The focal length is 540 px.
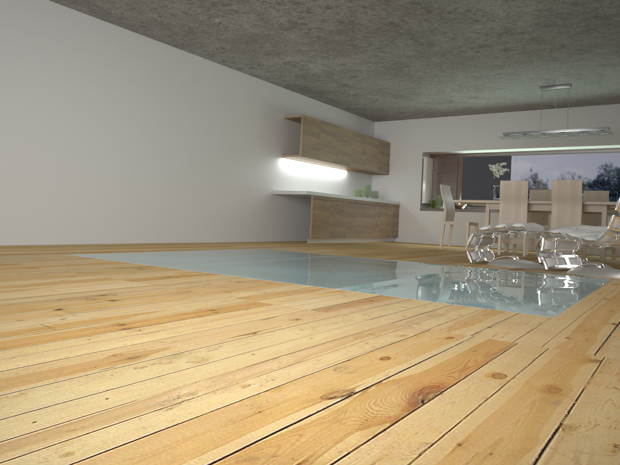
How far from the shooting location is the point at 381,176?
11.0 meters

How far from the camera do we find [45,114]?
538 cm

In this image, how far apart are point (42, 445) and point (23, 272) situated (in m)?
2.51

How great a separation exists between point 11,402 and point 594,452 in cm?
106

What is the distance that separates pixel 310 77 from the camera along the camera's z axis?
784 centimetres

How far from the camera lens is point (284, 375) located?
128cm

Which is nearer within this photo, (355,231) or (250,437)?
(250,437)

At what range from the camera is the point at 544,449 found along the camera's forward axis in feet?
2.99

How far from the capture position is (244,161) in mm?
7850

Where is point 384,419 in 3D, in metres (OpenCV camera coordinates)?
(0.14, 0.39, 1.02)

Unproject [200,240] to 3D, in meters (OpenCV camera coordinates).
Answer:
(-1.46, 0.32, 7.18)

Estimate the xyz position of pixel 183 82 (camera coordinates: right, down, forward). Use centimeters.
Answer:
(-162, -171, 684)

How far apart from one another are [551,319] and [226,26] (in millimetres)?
4839

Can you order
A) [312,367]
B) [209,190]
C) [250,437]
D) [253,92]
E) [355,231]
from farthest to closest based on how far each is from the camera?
[355,231], [253,92], [209,190], [312,367], [250,437]

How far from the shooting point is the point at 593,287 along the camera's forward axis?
11.8 ft

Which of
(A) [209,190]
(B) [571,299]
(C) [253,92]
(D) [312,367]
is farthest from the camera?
(C) [253,92]

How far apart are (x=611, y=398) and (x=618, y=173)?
29.7 feet

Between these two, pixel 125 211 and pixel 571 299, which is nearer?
pixel 571 299

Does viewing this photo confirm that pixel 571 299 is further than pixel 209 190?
No

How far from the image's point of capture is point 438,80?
7734 mm

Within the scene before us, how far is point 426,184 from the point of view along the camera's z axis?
10525mm

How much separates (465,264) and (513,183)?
8.17 ft

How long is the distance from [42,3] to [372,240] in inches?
258
